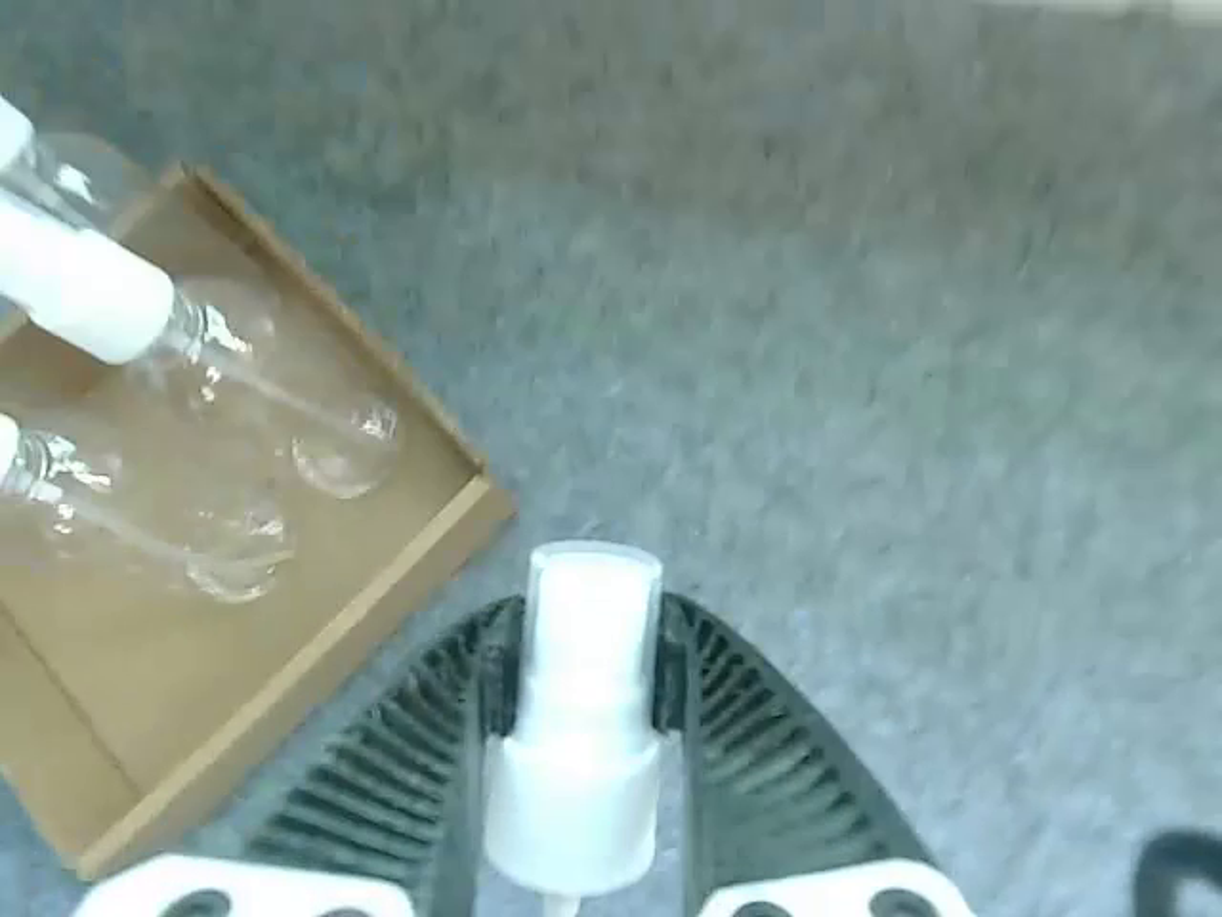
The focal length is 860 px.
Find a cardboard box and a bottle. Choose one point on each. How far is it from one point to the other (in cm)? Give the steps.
Cardboard box: pixel (142, 698), depth ≈ 27.8 cm
Bottle: pixel (264, 390), depth ≈ 29.6 cm
Offset in the image plane ≈ 10.5 cm
Depth offset = 29.6 - 27.8 = 1.8 cm
Straight-line distance = √(offset in the image plane² + depth offset²) = √(10.5² + 1.8²) = 10.7 cm
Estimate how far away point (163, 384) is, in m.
0.30
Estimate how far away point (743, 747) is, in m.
0.09
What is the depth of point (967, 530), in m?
0.26
